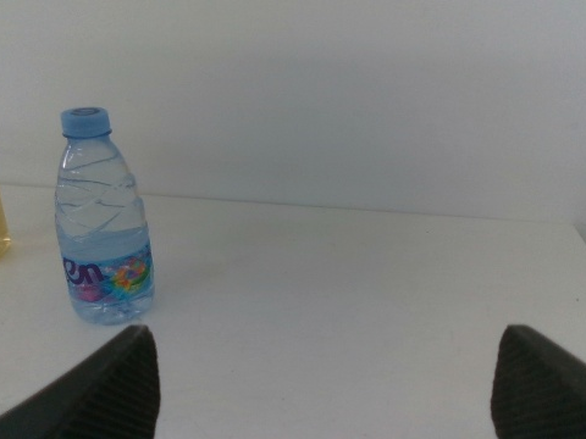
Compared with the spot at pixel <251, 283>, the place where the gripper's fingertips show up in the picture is lower.
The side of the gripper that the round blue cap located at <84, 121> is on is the left.
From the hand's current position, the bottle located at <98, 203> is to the left.
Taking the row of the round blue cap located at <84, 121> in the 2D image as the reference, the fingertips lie below it.
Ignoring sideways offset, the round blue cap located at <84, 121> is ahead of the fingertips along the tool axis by 28.0 cm.
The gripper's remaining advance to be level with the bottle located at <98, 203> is 27.4 cm.
